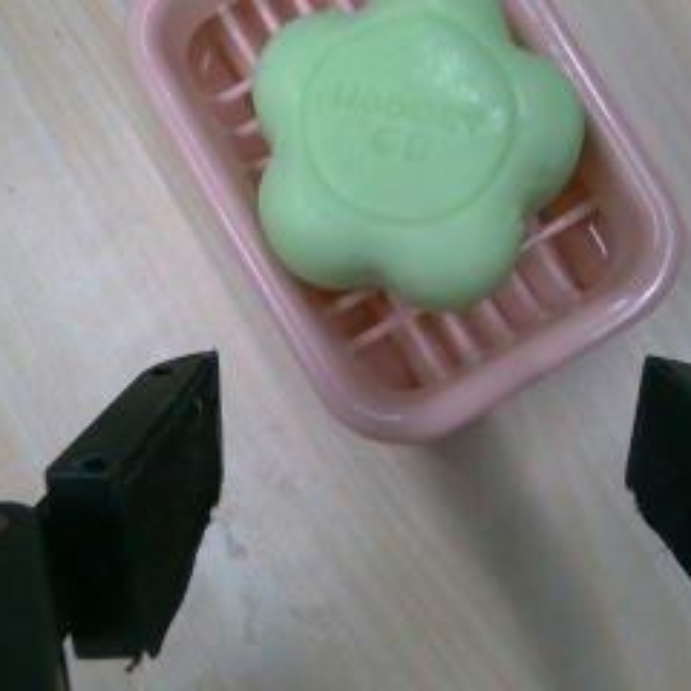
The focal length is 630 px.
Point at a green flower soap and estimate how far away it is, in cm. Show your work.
Position in the image: (418, 142)
Endpoints: (269, 156), (577, 156)
Span in pixels = 577 - 269 = 308 px
Real span ~ 5.8 cm
Distance = focal length * real span / span in pixels = 630 * 5.8 / 308 = 11.9 cm
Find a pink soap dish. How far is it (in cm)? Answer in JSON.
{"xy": [603, 309], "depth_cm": 12.8}
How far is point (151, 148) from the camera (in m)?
0.171
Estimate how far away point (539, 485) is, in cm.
16.0
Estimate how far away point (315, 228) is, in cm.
11.7
